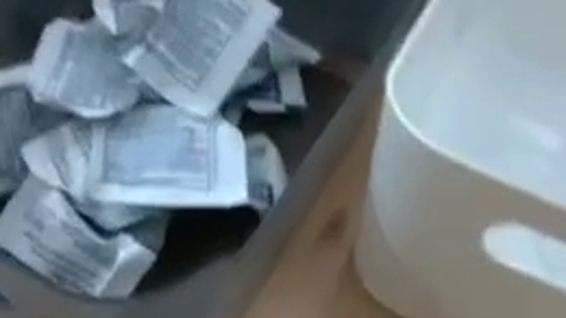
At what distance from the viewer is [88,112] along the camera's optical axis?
0.764 feet

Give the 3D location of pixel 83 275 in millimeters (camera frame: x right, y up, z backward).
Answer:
(-62, -36, -214)

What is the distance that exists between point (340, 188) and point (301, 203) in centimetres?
3.1

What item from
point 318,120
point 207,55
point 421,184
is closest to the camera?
point 421,184

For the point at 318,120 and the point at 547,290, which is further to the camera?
the point at 318,120

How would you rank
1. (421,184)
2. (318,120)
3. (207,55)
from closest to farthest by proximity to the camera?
1. (421,184)
2. (207,55)
3. (318,120)

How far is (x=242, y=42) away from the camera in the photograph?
0.833 feet

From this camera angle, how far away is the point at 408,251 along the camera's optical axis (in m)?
0.21

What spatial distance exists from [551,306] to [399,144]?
6.7 cm

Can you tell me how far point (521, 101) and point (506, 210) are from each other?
0.577 ft

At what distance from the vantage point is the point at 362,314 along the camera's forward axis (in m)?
0.24

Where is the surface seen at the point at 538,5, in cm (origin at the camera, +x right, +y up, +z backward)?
(11.9, 7.0, -34.3)

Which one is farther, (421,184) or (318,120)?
(318,120)

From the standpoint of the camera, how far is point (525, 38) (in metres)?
0.35

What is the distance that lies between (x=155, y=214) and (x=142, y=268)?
1.8 centimetres

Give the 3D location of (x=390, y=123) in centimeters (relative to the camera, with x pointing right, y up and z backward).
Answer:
(2.9, 0.9, -19.4)

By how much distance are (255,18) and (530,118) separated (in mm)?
153

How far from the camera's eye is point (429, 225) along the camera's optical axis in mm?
200

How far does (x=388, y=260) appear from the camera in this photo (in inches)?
8.72

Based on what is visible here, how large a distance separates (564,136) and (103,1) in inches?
8.43

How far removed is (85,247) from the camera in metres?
0.21

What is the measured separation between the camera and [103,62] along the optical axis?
0.25m
